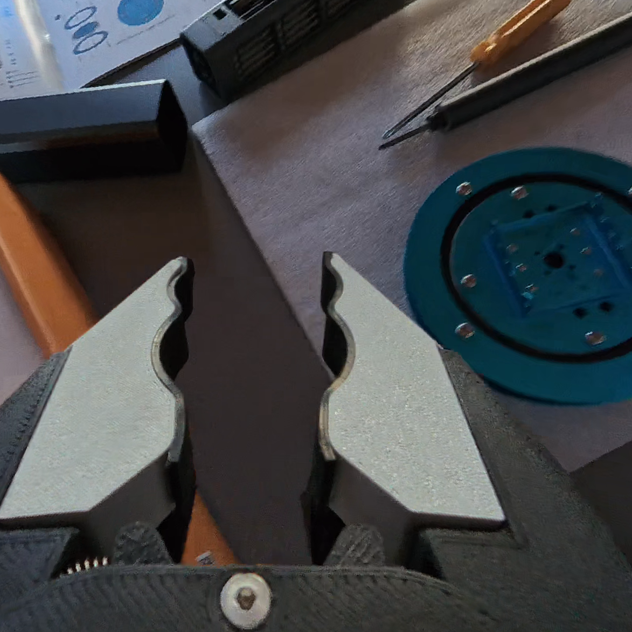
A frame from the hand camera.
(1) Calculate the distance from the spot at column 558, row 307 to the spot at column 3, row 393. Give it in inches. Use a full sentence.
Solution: The real-world distance between the spot at column 558, row 307 and the spot at column 3, row 393 is approximately 9.1 inches.
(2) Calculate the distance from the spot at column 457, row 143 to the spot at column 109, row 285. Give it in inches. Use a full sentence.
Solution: The real-world distance between the spot at column 457, row 143 and the spot at column 109, row 285 is approximately 8.9 inches.
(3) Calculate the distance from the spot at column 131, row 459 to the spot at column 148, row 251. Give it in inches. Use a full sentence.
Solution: The real-world distance between the spot at column 131, row 459 and the spot at column 148, row 251 is approximately 8.5 inches.
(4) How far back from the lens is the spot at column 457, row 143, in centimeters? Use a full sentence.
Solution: The distance between the lens and the spot at column 457, row 143 is 26.4 centimeters.
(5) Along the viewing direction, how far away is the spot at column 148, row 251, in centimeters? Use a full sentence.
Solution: The estimated depth of the spot at column 148, row 251 from the camera is 26.1 centimeters.
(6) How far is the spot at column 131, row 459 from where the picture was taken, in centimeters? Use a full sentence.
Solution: The spot at column 131, row 459 is at a depth of 6.8 centimeters.
